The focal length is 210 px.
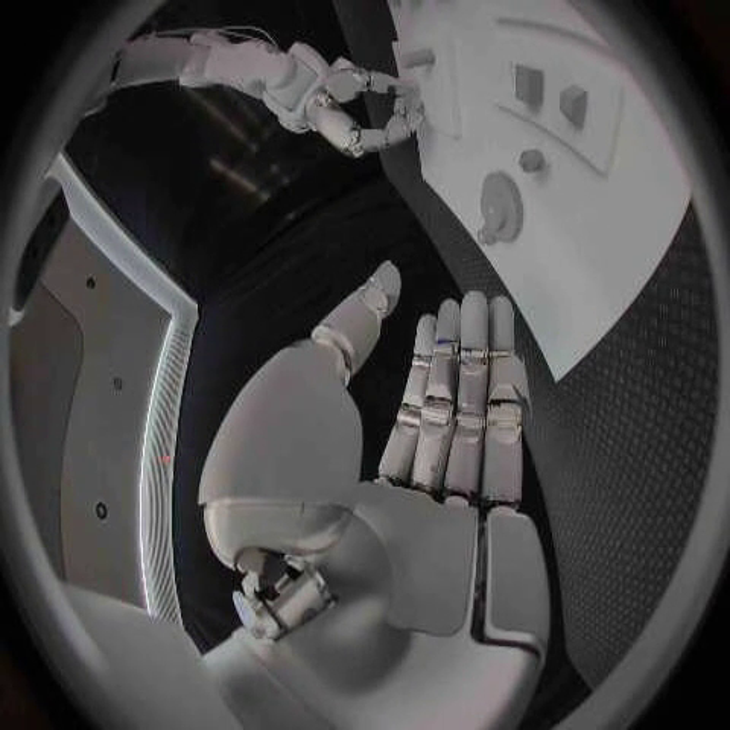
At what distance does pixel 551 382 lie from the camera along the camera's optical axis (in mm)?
192

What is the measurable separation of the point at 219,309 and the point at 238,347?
0.607 m

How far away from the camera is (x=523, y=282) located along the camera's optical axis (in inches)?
7.43

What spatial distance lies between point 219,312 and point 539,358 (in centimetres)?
205.2

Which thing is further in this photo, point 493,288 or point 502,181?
point 493,288

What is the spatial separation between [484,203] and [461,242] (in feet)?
0.511

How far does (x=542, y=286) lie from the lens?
6.29 inches

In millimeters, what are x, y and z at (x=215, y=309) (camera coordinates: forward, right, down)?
(1587, -1419, -414)

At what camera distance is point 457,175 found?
0.236 metres

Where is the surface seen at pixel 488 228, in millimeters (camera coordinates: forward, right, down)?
(193, 139, -125)

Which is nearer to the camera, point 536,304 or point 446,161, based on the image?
point 536,304

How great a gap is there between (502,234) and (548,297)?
0.073 meters

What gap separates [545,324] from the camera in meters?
0.173

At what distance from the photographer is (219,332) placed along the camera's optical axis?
4.650 ft

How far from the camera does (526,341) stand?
0.228 metres

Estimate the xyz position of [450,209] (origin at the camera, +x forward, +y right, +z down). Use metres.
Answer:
(0.309, 0.147, -0.221)

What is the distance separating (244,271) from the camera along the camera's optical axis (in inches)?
63.53

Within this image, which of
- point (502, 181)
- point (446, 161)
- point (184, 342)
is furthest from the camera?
point (184, 342)

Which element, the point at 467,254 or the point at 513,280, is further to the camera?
the point at 467,254

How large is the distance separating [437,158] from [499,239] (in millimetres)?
180

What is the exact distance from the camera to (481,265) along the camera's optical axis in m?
0.287

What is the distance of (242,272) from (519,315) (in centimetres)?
203.2

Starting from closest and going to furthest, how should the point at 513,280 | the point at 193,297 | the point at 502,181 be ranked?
the point at 502,181, the point at 513,280, the point at 193,297
